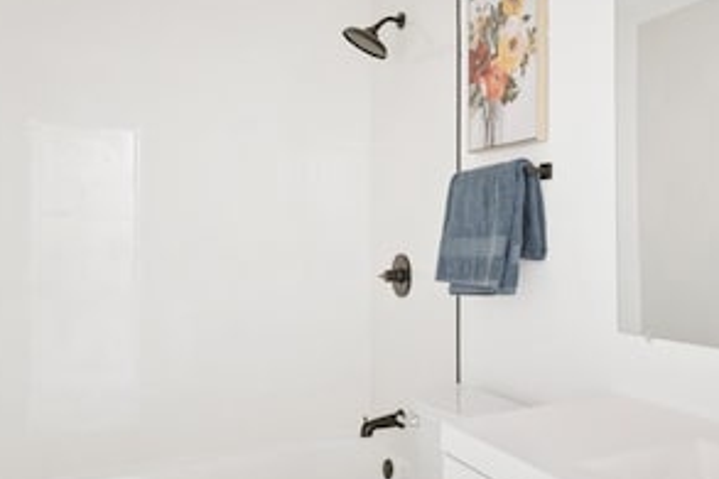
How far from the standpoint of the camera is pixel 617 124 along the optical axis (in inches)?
63.3

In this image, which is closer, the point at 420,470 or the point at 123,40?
the point at 420,470

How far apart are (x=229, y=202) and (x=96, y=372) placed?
0.80m

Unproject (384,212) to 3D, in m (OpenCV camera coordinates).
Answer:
(0.13, -0.12, 3.05)

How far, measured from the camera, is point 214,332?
9.81 feet

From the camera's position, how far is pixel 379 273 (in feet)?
10.2

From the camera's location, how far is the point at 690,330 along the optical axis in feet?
4.53

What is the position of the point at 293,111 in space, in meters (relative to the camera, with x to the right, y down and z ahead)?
(-0.25, -0.54, 3.11)

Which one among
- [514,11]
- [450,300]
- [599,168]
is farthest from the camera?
[450,300]

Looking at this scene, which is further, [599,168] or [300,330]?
[300,330]

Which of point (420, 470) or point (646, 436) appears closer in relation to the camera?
point (646, 436)

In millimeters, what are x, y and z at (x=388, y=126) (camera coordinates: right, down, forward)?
(147, -478, 2991)

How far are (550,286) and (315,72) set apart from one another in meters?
1.68

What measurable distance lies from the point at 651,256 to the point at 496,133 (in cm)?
71

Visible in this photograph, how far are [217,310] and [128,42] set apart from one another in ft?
3.54

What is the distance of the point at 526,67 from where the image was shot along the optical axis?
6.31 feet

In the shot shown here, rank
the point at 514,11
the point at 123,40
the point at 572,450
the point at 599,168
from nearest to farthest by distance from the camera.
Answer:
the point at 572,450 < the point at 599,168 < the point at 514,11 < the point at 123,40

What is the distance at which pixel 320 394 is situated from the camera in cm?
312

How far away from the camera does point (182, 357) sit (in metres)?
2.95

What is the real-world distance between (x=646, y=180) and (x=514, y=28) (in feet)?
2.30

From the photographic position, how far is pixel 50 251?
2818 mm

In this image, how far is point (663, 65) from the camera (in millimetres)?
1484

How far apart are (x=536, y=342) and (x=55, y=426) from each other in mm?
1832
